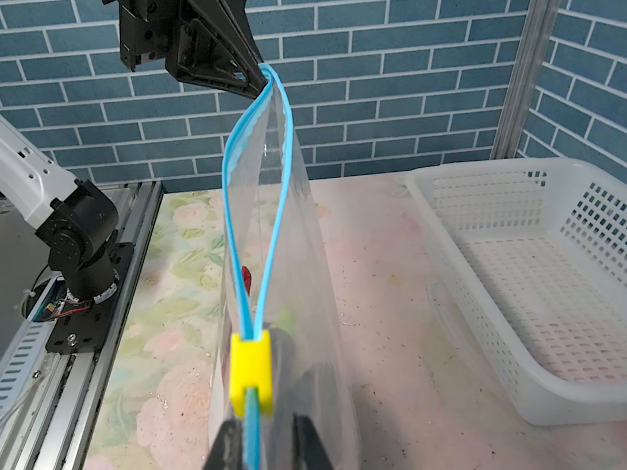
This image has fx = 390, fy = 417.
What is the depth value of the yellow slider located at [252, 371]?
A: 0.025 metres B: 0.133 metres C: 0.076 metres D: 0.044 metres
C: 0.076 metres
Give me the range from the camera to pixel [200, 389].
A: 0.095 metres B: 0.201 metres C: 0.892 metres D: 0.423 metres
D: 0.423 metres
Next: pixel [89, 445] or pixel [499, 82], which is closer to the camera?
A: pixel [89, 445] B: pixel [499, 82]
A: pixel [89, 445]
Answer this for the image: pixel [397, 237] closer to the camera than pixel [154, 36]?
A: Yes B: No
B: No
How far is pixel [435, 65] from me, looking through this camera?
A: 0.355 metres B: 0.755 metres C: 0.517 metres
B: 0.755 metres
